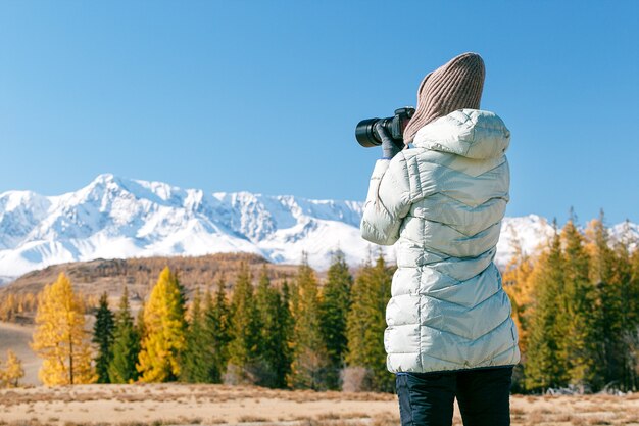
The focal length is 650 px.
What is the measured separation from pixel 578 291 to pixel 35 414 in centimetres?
3292

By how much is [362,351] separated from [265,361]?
9.58m

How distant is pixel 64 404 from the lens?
85.9 feet

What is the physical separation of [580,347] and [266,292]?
2488cm

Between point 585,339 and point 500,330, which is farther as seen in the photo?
point 585,339

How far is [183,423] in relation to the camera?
1585cm

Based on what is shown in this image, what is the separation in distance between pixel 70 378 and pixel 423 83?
52330 millimetres

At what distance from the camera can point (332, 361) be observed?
49.7 meters

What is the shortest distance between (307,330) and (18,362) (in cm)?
3497

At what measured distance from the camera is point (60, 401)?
2775 centimetres

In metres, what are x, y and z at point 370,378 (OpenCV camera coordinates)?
(3.36, 11.01, 43.28)

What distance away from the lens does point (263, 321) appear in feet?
173

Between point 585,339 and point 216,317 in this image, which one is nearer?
point 585,339

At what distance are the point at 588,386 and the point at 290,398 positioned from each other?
22123 millimetres

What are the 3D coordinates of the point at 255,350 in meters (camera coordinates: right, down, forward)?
(-4.99, 10.77, 50.81)

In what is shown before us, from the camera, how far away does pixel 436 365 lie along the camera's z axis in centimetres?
296

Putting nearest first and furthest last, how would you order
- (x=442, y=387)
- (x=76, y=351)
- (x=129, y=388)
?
(x=442, y=387)
(x=129, y=388)
(x=76, y=351)

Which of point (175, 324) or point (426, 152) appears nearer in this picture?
point (426, 152)

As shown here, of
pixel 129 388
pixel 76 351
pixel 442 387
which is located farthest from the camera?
pixel 76 351

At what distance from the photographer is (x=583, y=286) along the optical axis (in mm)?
41906

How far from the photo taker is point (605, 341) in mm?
42531

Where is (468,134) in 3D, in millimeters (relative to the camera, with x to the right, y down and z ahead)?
(698, -369, 3057)

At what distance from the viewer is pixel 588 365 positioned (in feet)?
133
